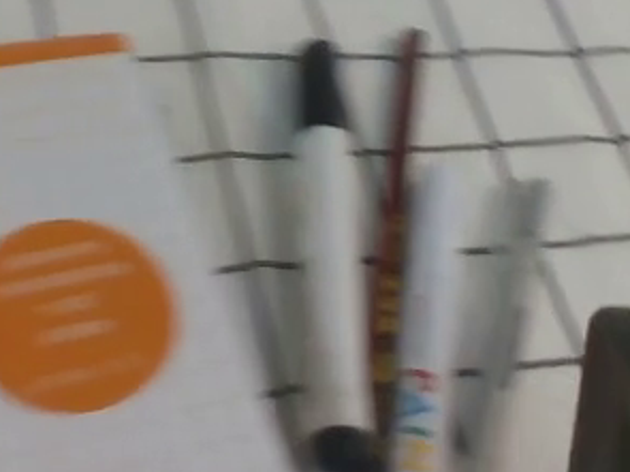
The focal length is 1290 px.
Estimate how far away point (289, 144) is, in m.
0.402
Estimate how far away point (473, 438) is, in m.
0.347
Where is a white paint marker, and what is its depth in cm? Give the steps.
Location: (417, 466)
Endpoints: (395, 396), (448, 399)
Size in the image = √((448 − 395)² + (399 − 396)²) = 53 px
True size ≈ 1.4 cm
Distance from the camera = focal length × true size ÷ size in the image = 1290 × 1.4 ÷ 53 = 34.1 cm
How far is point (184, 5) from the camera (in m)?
0.432
